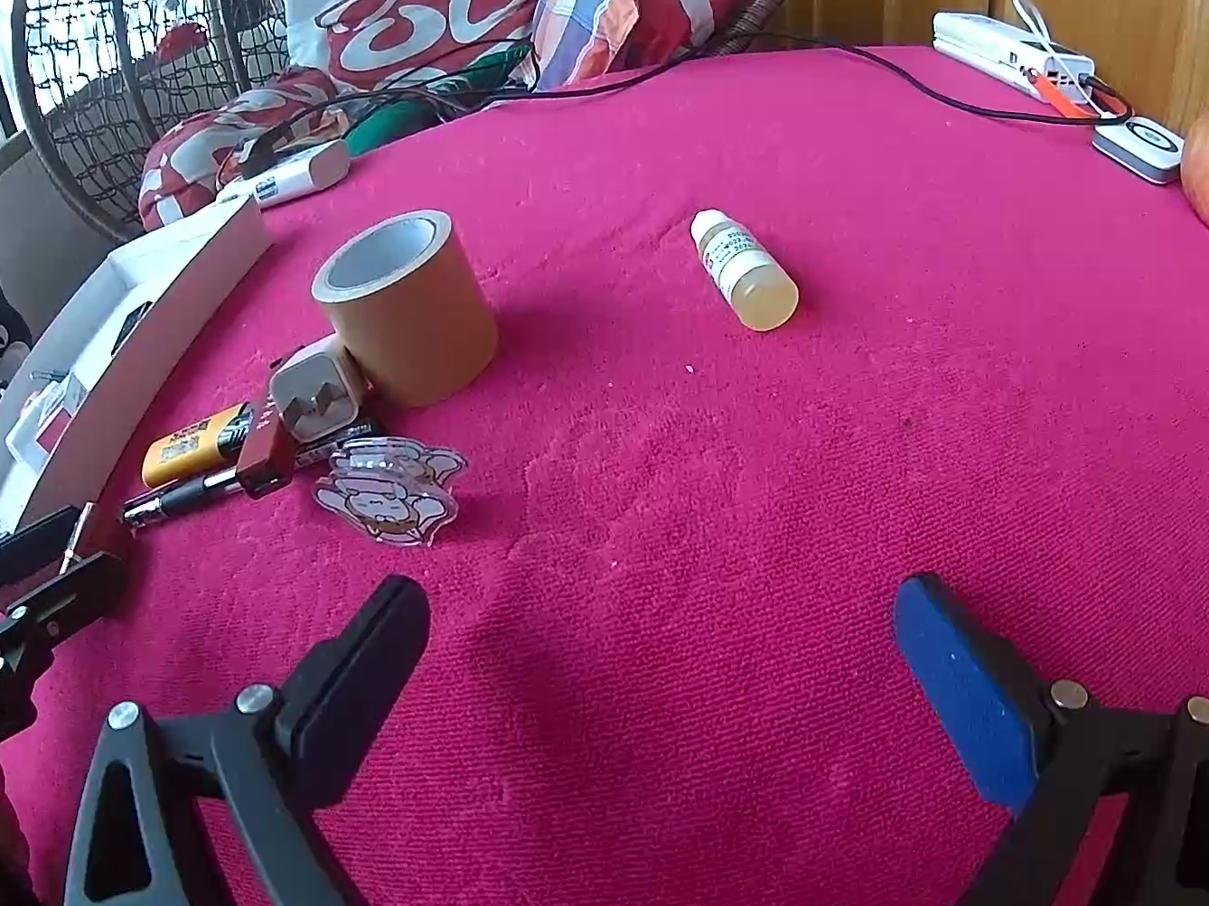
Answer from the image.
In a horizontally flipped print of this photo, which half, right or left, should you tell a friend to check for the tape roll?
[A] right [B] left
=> A
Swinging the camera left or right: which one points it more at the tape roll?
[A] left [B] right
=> A
